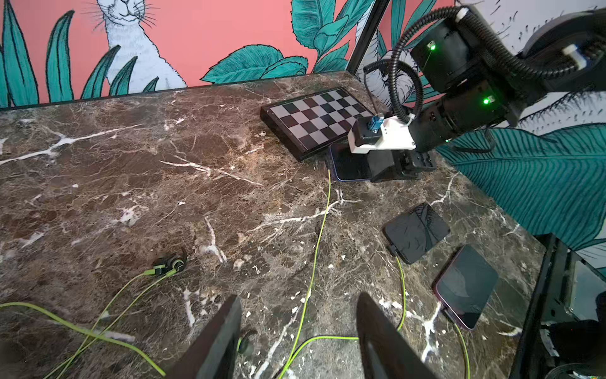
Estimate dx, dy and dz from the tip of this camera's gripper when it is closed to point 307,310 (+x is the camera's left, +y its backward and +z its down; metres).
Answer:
(-0.013, -0.186, 0.107)

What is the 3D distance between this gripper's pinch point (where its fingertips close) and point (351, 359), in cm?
23.7

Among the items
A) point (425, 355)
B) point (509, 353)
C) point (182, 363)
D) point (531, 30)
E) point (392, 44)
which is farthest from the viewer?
point (392, 44)

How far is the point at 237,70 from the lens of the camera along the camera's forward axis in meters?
0.553

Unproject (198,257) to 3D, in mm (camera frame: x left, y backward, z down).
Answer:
(131, -282, 92)

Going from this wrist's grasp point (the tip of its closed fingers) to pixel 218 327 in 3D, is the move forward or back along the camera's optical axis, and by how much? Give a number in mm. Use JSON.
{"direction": "back", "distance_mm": 22}

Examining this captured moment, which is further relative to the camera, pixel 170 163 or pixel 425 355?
pixel 170 163

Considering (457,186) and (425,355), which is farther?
(457,186)

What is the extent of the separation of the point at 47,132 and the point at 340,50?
2.473 feet

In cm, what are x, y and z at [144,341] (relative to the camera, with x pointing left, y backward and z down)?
(16.0, -22.2, 15.4)

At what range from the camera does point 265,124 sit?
469mm

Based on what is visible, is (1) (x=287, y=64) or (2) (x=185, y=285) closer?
(2) (x=185, y=285)

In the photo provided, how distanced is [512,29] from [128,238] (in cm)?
82.8

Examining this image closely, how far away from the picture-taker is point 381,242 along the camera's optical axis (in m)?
0.376

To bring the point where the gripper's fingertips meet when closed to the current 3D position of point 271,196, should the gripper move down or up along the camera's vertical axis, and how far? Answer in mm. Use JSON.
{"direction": "up", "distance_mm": 29}

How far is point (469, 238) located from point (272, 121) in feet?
1.543

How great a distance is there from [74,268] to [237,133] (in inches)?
11.75

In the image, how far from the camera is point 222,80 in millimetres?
547

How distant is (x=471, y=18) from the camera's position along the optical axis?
22.5 centimetres

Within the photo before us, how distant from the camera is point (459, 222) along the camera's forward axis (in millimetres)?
462

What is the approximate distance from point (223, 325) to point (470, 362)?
0.400 meters

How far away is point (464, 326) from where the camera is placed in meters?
0.324

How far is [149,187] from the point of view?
317mm

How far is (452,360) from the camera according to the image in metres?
0.296

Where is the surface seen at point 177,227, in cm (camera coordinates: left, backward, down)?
(16.8, -29.6, 5.8)

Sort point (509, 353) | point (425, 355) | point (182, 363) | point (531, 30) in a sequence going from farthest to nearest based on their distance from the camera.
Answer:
point (531, 30)
point (509, 353)
point (425, 355)
point (182, 363)

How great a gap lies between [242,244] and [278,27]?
0.510 metres
